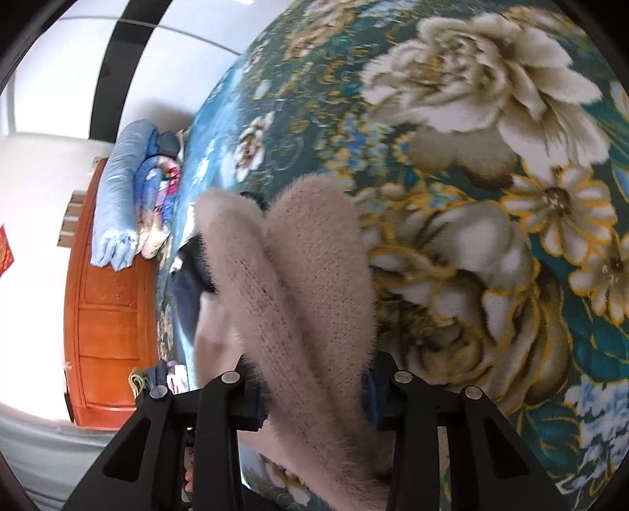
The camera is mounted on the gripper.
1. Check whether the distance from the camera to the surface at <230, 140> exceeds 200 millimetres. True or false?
True
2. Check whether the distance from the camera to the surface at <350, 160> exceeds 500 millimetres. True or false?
False
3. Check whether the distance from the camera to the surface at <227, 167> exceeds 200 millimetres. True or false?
True
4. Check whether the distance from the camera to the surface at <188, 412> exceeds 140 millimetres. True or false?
False
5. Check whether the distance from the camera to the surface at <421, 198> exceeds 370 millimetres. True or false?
False
